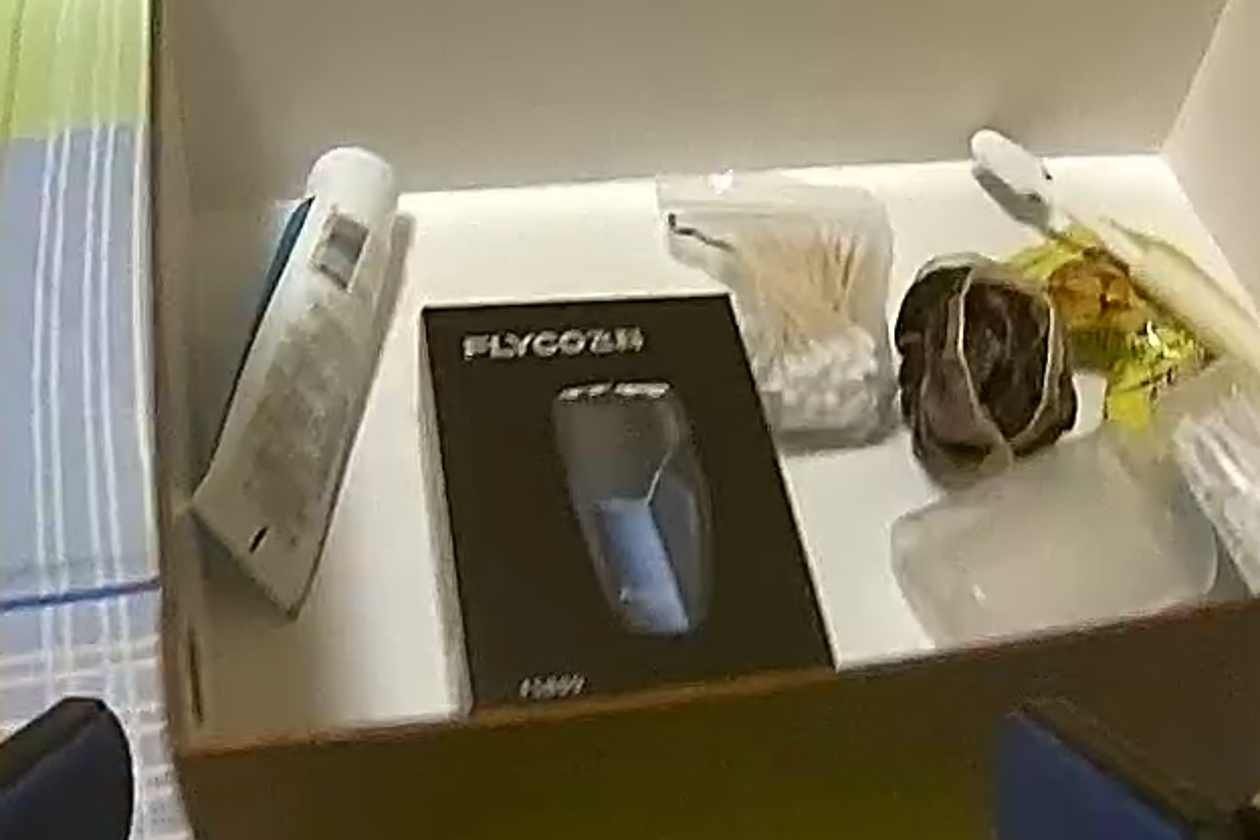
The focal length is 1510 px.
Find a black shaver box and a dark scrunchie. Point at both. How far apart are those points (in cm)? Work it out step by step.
Black shaver box: at (620, 499), depth ≈ 33.2 cm
Dark scrunchie: at (982, 360), depth ≈ 37.8 cm
Offset in the image plane ≈ 9.9 cm
Depth offset = 37.8 − 33.2 = 4.6 cm
Total distance = √(offset in the image plane² + depth offset²) = √(9.9² + 4.6²) = 10.9 cm
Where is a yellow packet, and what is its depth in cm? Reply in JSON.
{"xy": [1137, 328], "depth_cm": 42.4}
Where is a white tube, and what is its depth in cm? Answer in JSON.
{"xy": [297, 378], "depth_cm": 36.7}
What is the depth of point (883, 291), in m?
0.430
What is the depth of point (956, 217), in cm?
47.3
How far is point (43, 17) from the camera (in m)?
0.499
